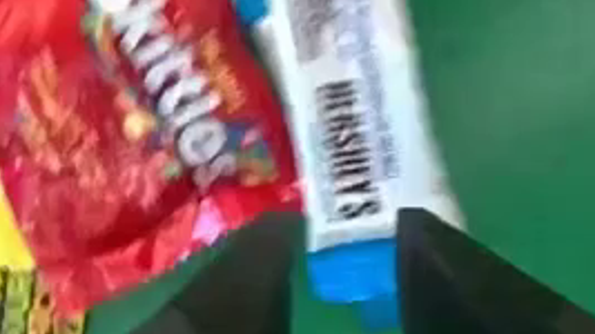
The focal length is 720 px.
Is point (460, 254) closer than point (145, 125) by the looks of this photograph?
Yes

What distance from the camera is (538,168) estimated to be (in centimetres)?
18.2

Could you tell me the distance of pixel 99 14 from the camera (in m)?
0.16

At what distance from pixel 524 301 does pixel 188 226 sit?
0.11 m

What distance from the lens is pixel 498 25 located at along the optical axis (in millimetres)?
179

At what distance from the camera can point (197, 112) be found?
0.548ft

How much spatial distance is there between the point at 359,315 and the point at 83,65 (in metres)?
0.09

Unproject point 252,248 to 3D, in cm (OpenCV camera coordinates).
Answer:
(-0.6, 1.0, 9.0)

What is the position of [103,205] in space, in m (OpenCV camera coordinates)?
(-0.046, 0.009, 0.172)

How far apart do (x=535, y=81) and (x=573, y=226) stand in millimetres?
38

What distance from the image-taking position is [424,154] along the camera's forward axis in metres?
0.16

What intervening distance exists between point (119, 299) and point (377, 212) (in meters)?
0.07

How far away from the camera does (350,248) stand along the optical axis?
0.547 feet

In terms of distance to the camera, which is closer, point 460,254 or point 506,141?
point 460,254

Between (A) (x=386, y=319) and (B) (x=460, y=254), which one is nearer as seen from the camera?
(B) (x=460, y=254)

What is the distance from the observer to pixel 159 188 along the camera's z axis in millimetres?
171

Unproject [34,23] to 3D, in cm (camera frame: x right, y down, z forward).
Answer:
(-6.1, -3.3, 16.3)

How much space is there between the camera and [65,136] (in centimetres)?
16.8

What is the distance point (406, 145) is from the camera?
0.16 m

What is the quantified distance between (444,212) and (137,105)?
76 mm

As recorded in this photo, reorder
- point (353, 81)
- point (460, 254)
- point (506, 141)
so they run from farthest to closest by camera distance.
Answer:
point (506, 141)
point (353, 81)
point (460, 254)

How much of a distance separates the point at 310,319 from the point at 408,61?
7.0 centimetres

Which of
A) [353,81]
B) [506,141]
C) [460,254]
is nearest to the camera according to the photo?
[460,254]
